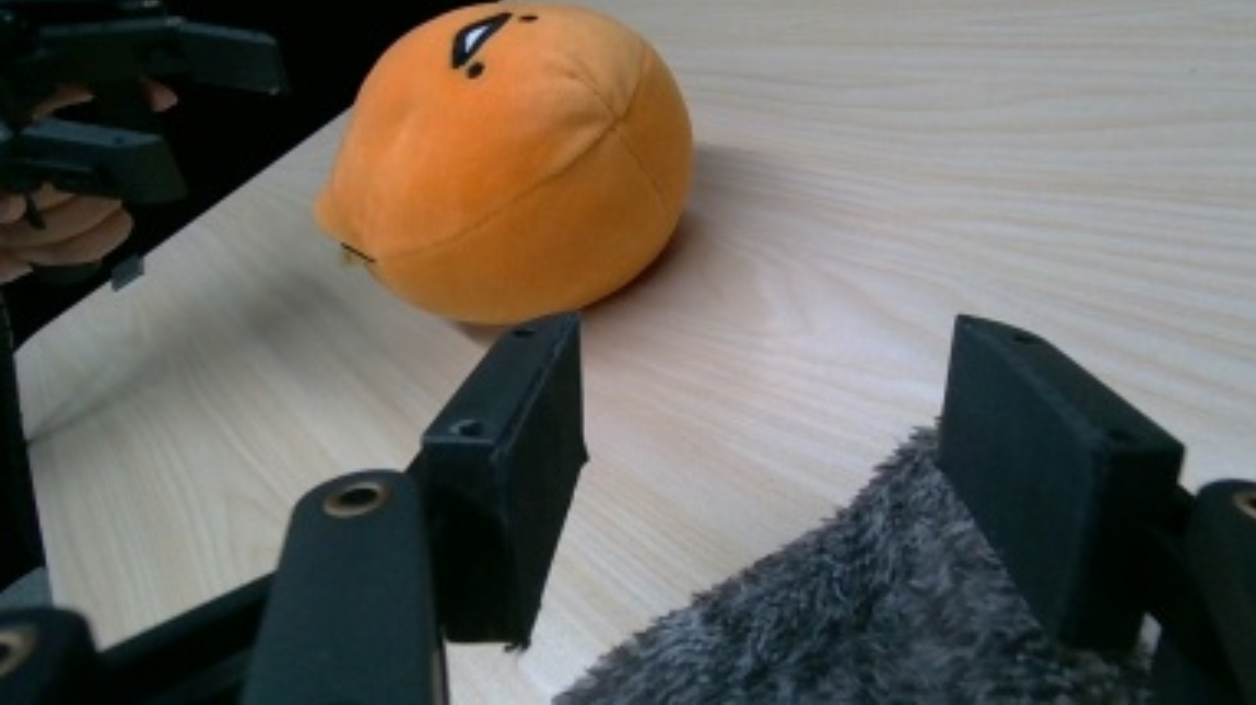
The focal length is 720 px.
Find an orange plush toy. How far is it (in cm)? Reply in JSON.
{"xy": [500, 201], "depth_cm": 21.7}
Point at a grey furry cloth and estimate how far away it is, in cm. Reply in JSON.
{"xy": [877, 614], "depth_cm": 12.4}
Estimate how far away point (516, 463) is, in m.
0.073
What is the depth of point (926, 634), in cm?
10.8
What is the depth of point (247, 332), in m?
0.374
